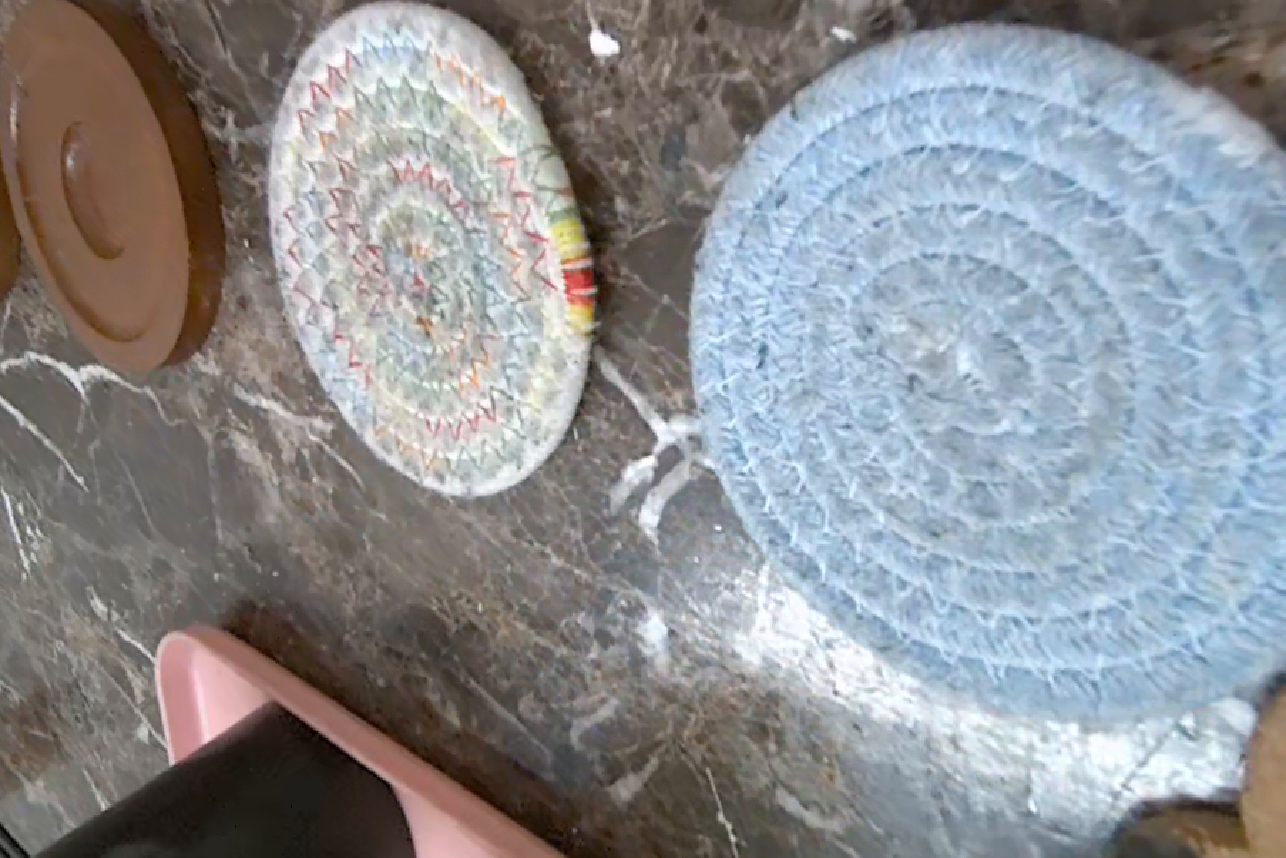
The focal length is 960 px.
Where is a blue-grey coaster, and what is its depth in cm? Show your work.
Pixel: (1061, 441)
Opposite edges: (907, 666), (1191, 87)
Size in the image = sqrt((1191 - 907)^2 + (666 - 87)^2) = 645 px
Actual size ≈ 9.9 cm
Distance = focal length * actual size / size in the image = 960 * 9.9 / 645 = 14.7 cm
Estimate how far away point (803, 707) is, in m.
0.198
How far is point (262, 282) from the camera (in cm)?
27.4
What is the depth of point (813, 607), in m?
0.181
